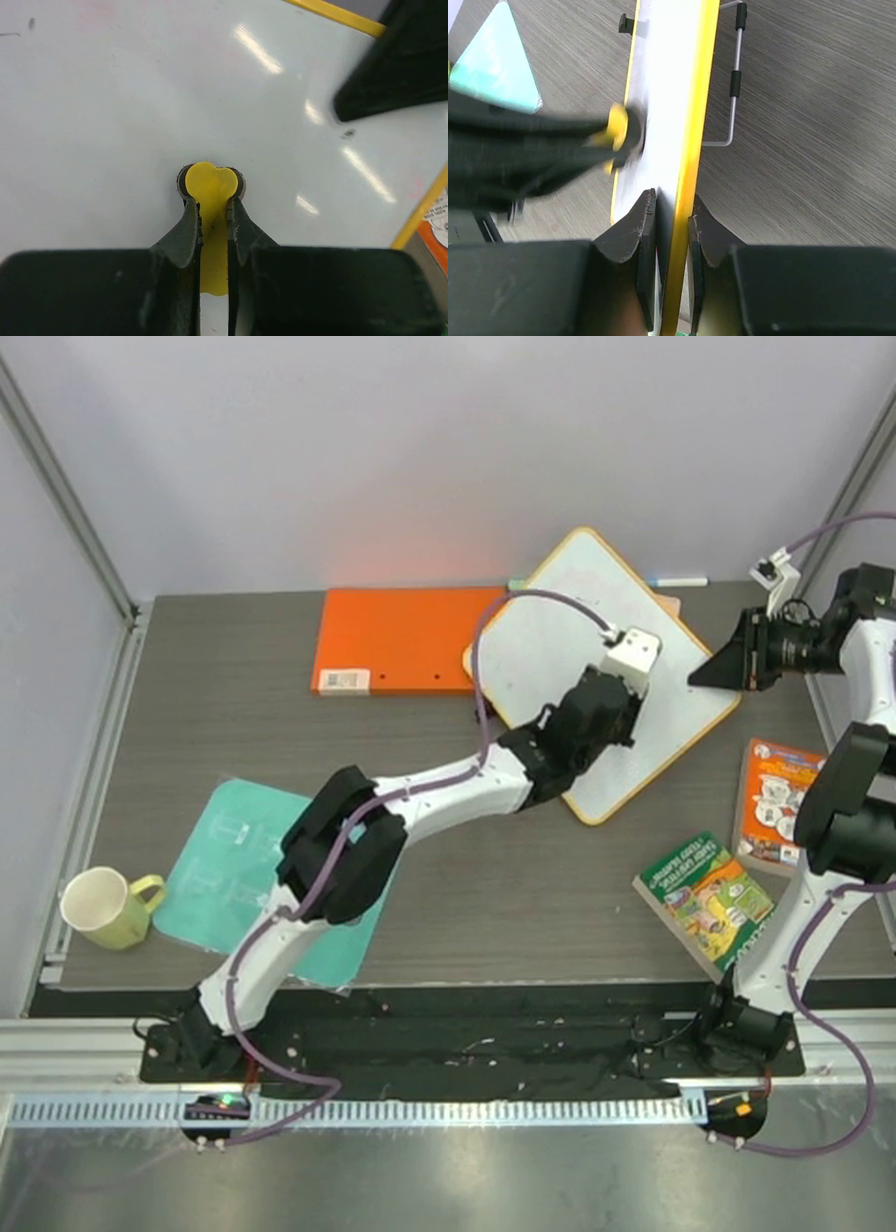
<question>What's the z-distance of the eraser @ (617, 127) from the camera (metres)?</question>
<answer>0.198 m from the camera.</answer>
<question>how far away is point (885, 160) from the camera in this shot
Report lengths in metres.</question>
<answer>It's about 0.244 m away.</answer>
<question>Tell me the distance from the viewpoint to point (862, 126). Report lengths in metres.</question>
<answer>Roughly 0.256 m.</answer>
